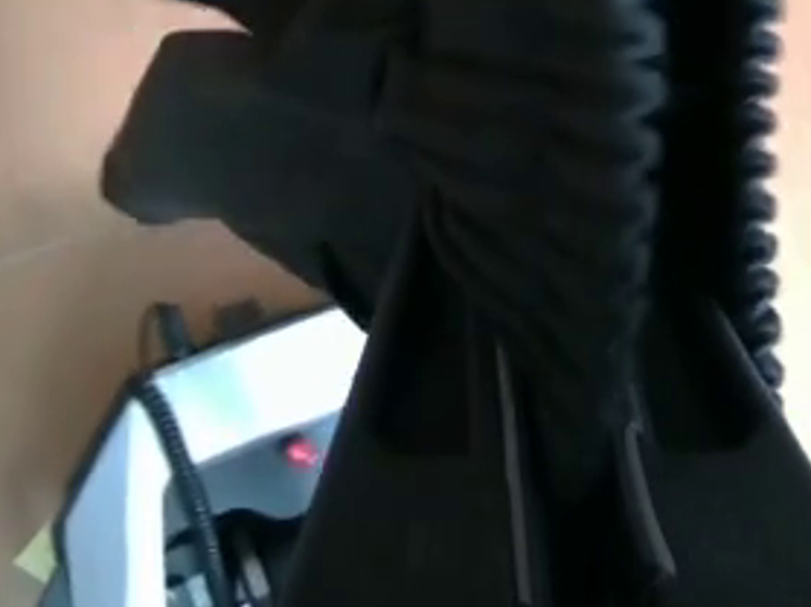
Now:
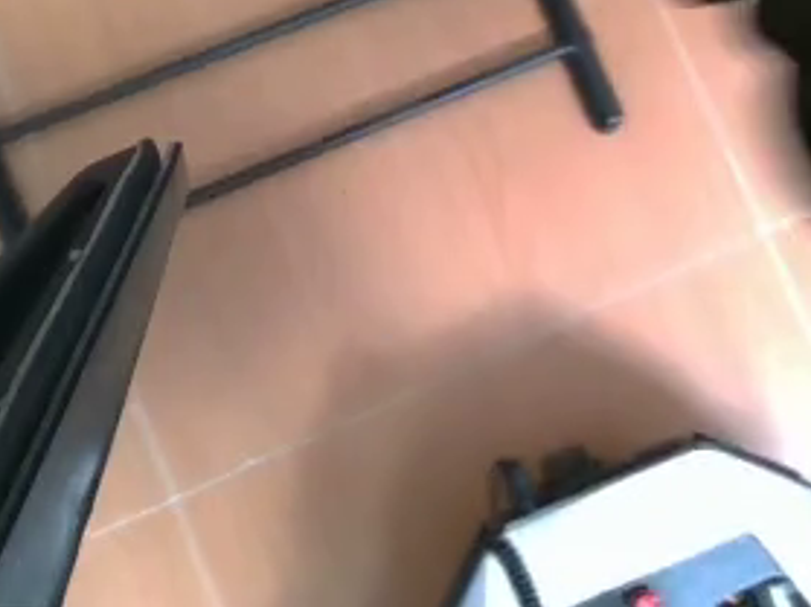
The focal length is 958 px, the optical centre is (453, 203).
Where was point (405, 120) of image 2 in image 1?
out of view
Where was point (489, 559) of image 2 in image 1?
[134, 405]
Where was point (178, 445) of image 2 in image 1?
out of view
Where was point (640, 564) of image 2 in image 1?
[296, 412]
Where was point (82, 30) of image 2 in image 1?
out of view
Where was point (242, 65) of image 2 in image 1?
out of view
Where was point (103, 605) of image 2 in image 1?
out of view
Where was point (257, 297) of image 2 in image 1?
out of view
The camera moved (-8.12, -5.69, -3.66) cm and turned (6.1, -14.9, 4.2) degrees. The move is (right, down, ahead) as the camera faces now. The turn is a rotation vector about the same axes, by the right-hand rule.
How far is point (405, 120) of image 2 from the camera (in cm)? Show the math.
In image 1: out of view, so can't triangulate
Estimated depth ≈ 124.7 cm
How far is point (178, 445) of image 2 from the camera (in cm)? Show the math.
In image 1: out of view, so can't triangulate
Estimated depth ≈ 118.9 cm
